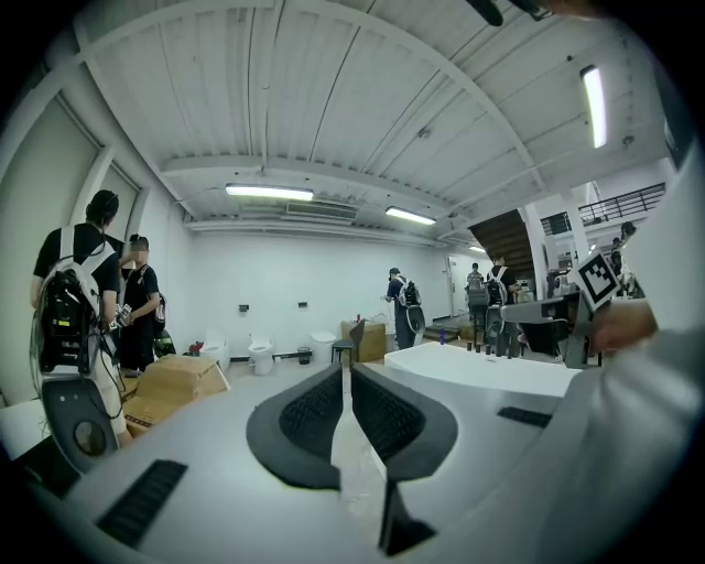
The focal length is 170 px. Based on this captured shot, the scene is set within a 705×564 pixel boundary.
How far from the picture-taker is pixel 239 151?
1451mm

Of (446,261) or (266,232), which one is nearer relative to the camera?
(266,232)

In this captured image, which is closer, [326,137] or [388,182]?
[326,137]

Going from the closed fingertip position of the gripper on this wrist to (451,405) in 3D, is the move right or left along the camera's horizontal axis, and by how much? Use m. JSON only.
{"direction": "right", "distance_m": 0.593}

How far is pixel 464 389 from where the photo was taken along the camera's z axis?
2.439ft

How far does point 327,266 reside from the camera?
346.9 centimetres

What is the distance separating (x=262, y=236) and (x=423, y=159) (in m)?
3.052

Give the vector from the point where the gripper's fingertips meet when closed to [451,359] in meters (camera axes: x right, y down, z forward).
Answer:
(0.871, 0.588, 1.095)

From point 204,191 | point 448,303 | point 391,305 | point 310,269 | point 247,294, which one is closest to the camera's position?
point 204,191

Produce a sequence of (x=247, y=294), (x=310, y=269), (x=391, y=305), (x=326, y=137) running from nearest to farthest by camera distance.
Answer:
(x=326, y=137) < (x=247, y=294) < (x=310, y=269) < (x=391, y=305)

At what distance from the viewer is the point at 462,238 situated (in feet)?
13.874

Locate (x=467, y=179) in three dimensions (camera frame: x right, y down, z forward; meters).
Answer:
(1.910, -1.670, 2.042)

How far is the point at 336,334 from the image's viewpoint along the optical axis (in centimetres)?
335.5

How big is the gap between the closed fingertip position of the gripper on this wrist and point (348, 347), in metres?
2.380

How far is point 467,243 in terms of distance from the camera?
14.373 ft

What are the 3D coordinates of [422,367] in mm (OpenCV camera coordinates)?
(581, 644, 1143)

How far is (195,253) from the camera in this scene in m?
2.509

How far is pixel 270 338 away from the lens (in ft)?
8.695

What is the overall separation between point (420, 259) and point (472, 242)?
191.0 cm

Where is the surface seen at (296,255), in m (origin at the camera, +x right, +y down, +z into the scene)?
(-1.013, -0.587, 3.255)

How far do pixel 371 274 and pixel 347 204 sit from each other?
175.2 centimetres

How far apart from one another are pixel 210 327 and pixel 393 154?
3.975 metres

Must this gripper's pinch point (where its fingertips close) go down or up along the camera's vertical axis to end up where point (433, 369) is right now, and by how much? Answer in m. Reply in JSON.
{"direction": "down", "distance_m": 0.586}

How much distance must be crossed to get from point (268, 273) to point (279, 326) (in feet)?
3.376

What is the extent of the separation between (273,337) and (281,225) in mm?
2070

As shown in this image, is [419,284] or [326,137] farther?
[419,284]

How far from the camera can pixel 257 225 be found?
2.648 metres
